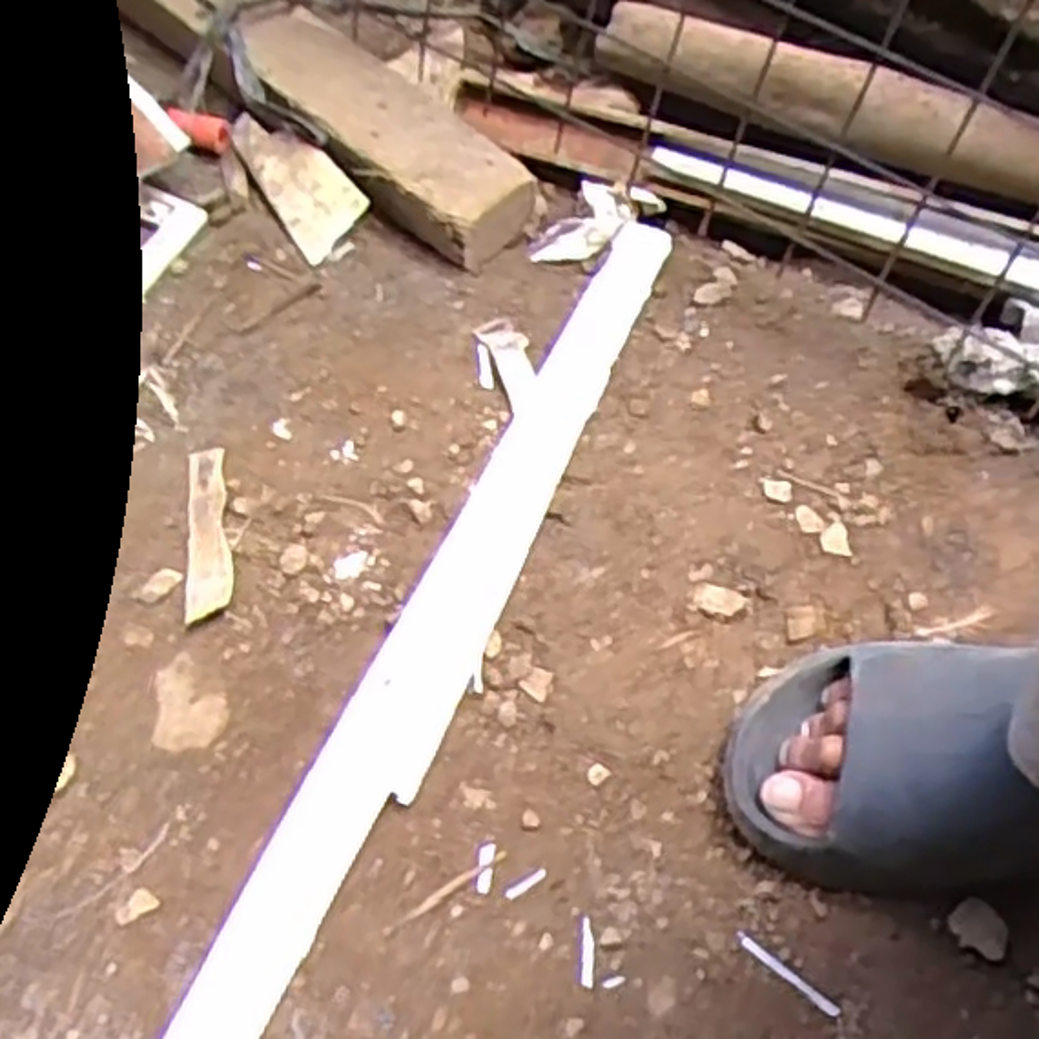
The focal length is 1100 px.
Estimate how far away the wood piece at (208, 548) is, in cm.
60.9
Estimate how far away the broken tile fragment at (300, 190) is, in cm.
72.3
